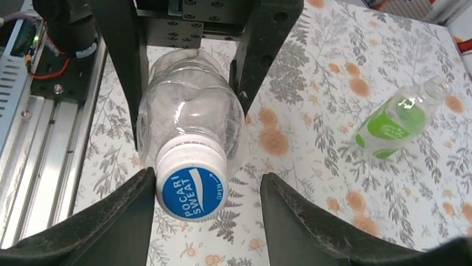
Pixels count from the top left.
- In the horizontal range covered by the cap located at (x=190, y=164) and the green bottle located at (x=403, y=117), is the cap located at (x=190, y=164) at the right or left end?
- Left
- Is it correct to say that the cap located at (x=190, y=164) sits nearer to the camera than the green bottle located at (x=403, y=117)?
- Yes
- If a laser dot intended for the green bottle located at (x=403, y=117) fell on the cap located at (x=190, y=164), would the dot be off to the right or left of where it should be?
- Left
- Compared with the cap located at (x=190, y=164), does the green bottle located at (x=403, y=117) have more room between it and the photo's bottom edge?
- Yes
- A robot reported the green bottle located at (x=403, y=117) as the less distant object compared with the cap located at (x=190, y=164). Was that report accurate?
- No
